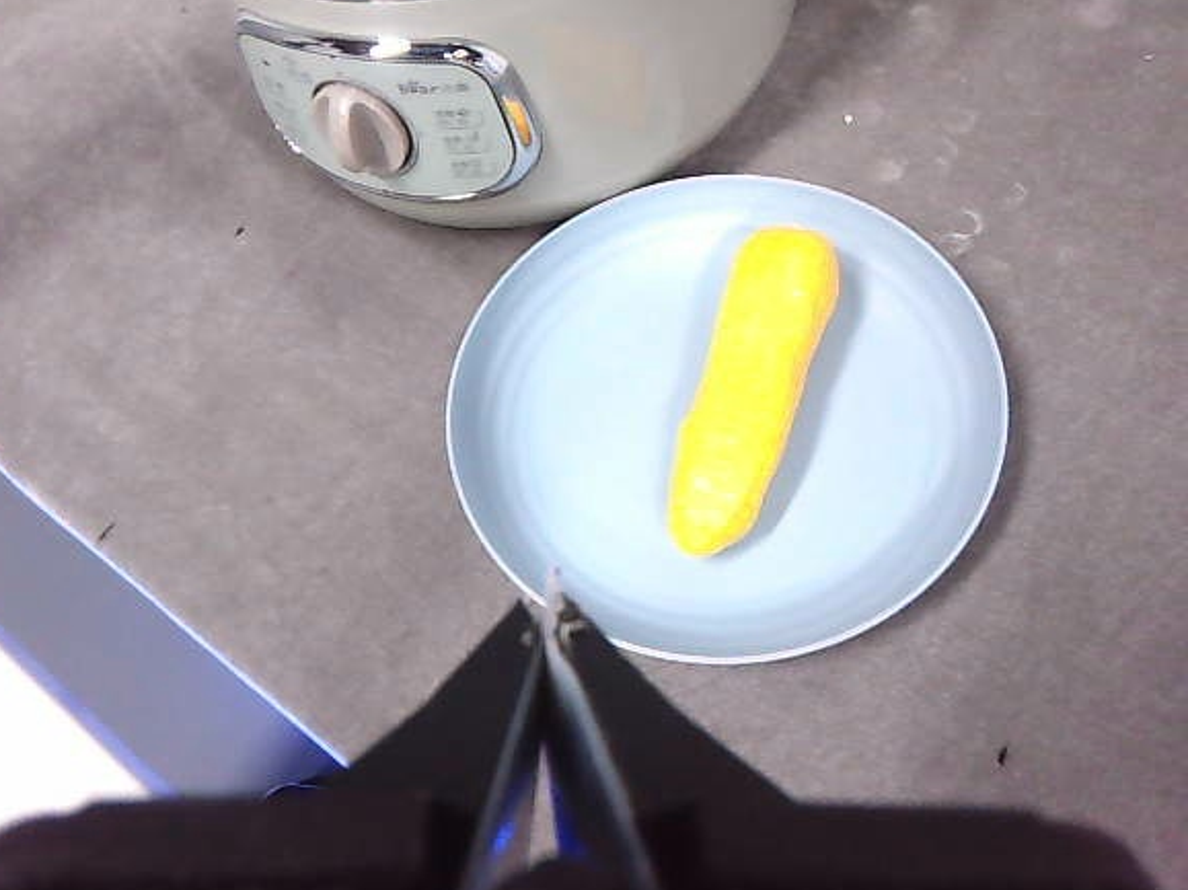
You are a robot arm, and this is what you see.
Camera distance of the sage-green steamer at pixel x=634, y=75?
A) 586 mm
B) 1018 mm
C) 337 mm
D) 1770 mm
C

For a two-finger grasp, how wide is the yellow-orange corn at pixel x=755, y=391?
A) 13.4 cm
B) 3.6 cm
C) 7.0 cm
B

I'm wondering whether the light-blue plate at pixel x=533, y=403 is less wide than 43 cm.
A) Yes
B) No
A

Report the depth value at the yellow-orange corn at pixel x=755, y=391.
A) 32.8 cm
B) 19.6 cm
A

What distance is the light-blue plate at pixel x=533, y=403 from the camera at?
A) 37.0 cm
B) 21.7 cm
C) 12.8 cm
A

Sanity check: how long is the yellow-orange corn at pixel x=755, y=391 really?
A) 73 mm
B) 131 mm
B

